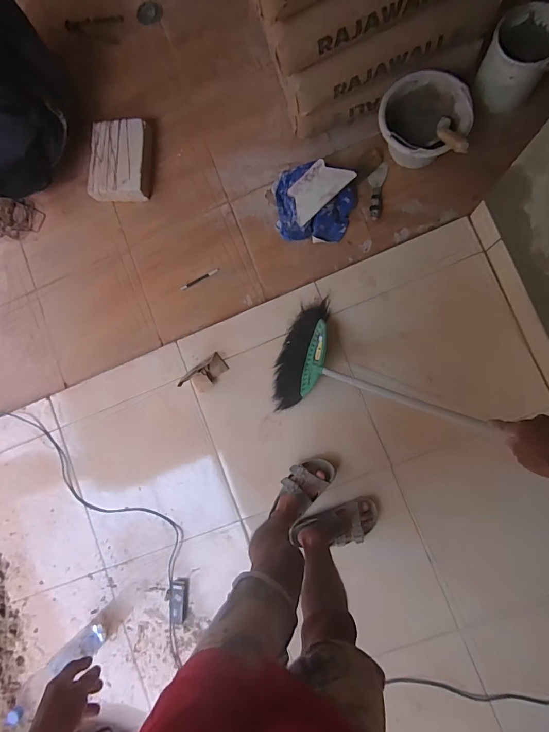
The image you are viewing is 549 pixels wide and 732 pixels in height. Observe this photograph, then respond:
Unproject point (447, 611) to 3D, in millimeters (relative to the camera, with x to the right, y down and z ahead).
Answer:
(488, 692, 1085)

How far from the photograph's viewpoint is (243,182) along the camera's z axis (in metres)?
1.273

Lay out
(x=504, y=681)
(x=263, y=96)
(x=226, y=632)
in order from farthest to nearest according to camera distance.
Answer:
(x=263, y=96) > (x=504, y=681) > (x=226, y=632)

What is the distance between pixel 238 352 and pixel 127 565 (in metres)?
0.772

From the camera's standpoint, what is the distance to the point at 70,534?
1.256 meters

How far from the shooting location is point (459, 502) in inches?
44.00

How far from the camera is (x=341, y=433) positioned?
1165mm

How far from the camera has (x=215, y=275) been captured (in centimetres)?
128.5

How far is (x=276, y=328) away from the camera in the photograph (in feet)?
3.921

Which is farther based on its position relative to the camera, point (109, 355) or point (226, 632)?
point (109, 355)

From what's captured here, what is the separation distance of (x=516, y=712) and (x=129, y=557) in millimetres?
1171

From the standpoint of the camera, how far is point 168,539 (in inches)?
47.78

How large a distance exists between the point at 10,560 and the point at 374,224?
1.618m

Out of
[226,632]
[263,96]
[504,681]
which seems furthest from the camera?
[263,96]

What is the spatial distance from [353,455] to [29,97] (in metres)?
1.426

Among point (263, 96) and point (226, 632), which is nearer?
point (226, 632)

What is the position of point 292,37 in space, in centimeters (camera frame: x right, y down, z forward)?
(4.1, -75.5, 88.3)

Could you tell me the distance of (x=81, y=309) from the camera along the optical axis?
1339 mm

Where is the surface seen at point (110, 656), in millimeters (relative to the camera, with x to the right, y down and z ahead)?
(-512, 905, 1201)

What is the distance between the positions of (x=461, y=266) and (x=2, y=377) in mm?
1546

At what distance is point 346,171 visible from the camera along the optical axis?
115.3cm

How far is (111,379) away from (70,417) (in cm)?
19.0

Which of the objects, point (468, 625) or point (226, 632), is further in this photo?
point (468, 625)
